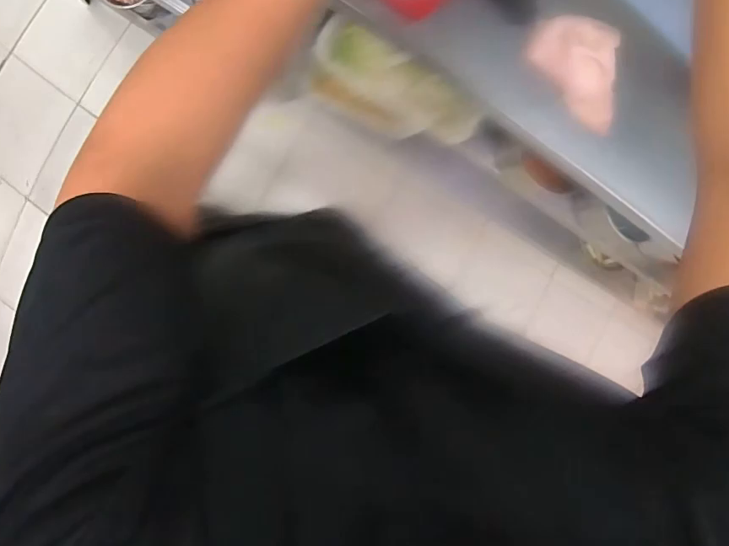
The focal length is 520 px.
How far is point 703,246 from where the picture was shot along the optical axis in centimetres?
26.4

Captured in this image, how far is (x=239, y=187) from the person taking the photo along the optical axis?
1.457m

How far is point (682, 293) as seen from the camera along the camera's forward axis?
27.0cm

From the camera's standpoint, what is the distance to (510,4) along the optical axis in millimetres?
558

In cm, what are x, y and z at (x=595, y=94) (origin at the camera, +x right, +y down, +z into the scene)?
(29.7, -22.8, 59.3)

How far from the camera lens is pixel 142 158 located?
240mm

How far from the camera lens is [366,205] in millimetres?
1419

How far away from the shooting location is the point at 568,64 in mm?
581

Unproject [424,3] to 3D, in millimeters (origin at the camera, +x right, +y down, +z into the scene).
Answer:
(61, -312, 542)

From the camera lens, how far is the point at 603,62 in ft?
1.948

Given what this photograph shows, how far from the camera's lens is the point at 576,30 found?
0.578 metres
